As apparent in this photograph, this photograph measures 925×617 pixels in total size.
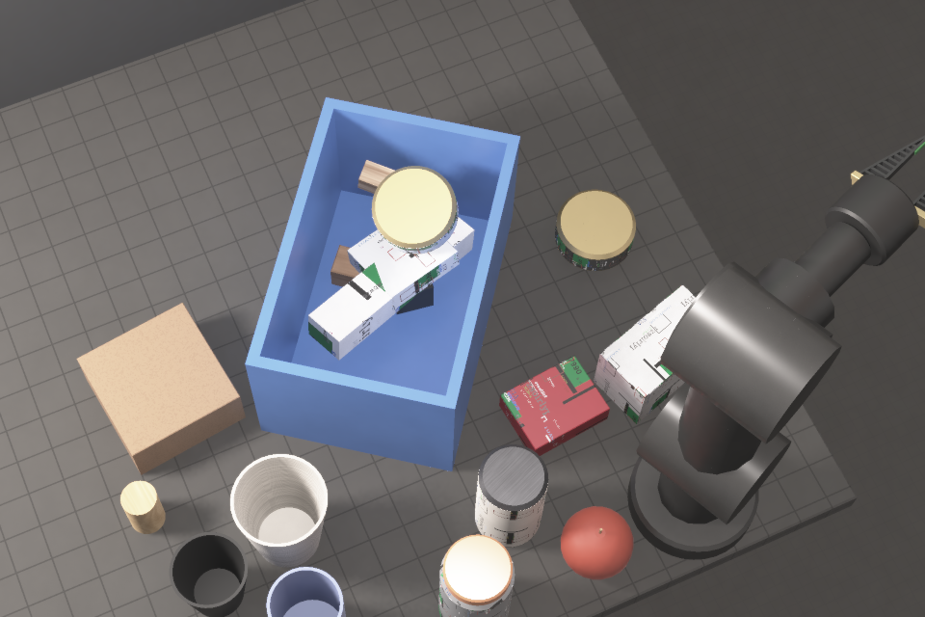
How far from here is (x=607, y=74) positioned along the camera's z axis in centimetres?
189.2

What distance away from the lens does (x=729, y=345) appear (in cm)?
128.0

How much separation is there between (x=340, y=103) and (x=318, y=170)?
73 mm

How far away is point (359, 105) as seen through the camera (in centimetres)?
166.8

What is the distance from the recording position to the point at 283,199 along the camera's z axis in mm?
1814

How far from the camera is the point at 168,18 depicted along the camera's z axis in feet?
6.056

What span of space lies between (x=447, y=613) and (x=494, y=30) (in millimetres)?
704

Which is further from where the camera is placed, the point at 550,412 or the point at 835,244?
the point at 550,412

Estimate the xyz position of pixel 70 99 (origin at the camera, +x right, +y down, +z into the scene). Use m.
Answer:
(-0.439, -0.234, 1.863)

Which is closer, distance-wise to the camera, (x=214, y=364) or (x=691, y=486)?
(x=691, y=486)

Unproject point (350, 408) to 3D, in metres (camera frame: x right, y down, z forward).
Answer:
(-0.107, 0.095, 1.587)

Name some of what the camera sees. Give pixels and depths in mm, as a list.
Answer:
- cup [280, 508]: 1659 mm

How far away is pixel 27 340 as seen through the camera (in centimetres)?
173.6

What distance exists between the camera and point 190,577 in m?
1.607

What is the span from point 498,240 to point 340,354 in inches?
7.65

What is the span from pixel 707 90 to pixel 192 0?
42.01 inches

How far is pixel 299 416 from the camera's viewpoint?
163.9 centimetres

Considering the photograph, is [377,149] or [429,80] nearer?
[377,149]
